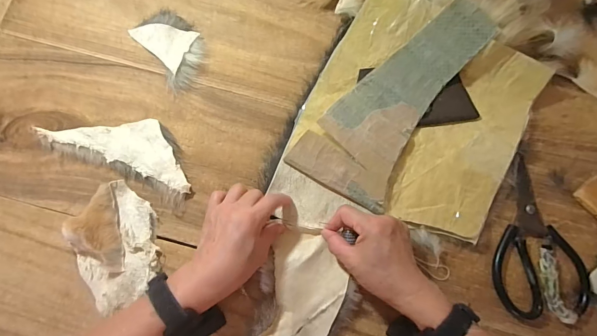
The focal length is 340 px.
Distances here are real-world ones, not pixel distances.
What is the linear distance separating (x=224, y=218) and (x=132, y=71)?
11.00 inches

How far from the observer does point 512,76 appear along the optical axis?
19.84 inches

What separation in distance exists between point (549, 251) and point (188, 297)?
443 millimetres

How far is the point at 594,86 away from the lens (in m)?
0.518

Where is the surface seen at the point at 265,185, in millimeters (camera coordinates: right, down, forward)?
(-46, 23, 459)

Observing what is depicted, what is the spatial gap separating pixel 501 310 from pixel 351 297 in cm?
19.6

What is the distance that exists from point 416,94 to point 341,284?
0.910ft

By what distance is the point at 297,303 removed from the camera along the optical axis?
414 mm

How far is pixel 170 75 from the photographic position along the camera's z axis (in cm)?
48.9

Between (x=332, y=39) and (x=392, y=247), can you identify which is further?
(x=332, y=39)

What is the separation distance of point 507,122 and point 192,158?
435mm

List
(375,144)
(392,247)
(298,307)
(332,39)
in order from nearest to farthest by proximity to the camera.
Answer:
1. (392,247)
2. (298,307)
3. (375,144)
4. (332,39)

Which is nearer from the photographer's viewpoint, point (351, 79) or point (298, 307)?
point (298, 307)

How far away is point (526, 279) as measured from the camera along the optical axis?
0.454 metres

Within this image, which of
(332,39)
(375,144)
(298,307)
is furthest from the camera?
(332,39)

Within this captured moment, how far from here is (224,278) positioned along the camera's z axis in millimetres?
357

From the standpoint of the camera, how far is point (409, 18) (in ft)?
1.627

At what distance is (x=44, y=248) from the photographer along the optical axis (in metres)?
0.423

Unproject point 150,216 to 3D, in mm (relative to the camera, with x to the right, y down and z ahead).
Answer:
(-195, 64, 438)

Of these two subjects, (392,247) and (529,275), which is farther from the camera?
(529,275)

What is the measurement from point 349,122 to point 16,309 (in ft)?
1.591

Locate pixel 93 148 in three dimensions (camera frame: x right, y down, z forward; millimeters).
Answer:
(-278, -26, 449)

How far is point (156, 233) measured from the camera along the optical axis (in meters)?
0.436
